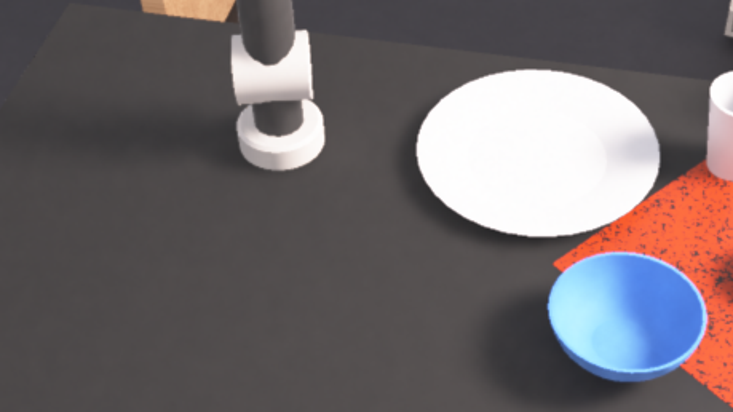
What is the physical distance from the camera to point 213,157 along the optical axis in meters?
1.423

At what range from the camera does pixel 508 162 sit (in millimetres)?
1388

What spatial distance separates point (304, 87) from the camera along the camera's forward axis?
4.361 ft

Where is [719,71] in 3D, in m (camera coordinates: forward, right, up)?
(2.848, 0.803, 0.306)

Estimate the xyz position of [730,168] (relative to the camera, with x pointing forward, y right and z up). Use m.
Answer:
(1.343, 0.392, 0.040)

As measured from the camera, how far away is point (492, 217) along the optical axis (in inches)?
51.77

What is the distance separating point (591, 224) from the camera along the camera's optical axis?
1.299 meters

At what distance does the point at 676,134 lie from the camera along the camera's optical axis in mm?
1414

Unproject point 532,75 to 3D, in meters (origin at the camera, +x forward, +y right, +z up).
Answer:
(1.471, 0.195, 0.152)

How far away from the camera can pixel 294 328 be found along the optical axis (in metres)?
1.243

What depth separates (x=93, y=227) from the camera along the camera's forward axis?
1353 millimetres

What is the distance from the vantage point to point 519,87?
1463 mm
